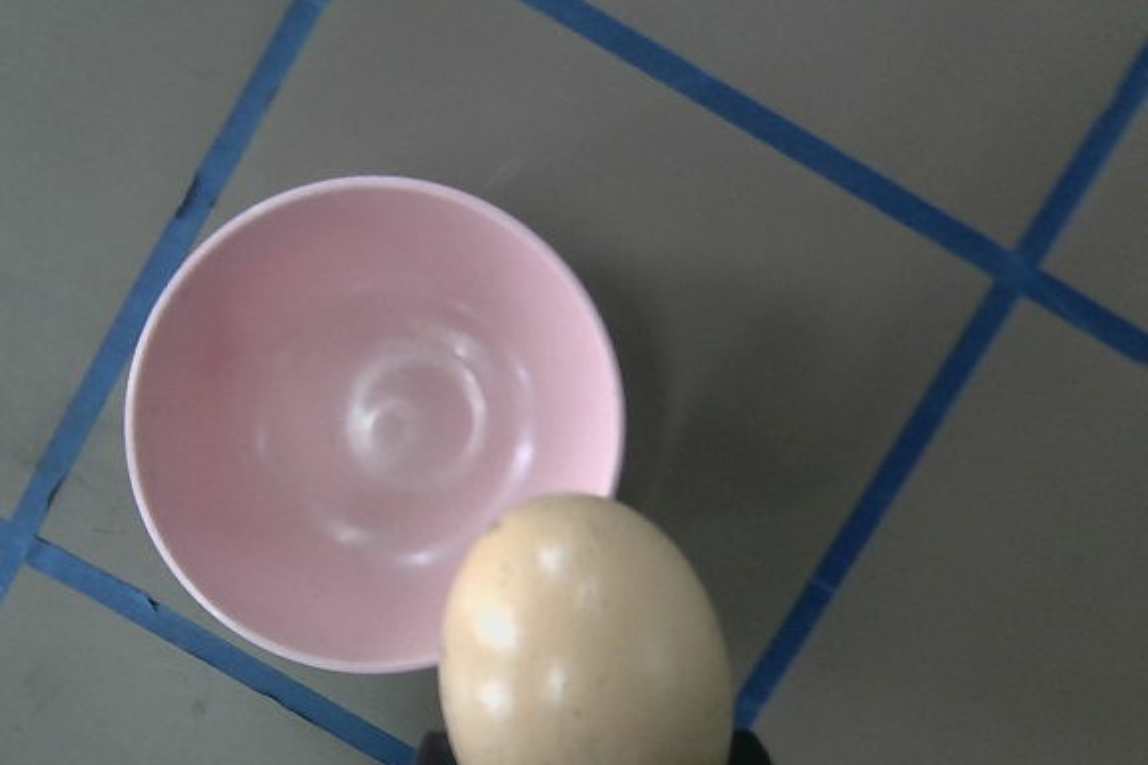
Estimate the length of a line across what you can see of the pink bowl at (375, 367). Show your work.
True size ~ 12.9 cm
Edge pixels: (185, 584), (538, 239)
Size in pixels = sqrt((538 - 185)**2 + (584 - 239)**2) = 494 px
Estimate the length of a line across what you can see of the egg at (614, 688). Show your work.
True size ~ 4.2 cm
Edge pixels: (441, 688), (730, 688)
Size in pixels = 730 - 441 = 289 px
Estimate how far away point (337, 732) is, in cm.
30.3
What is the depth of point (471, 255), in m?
0.255
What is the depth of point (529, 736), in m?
0.122
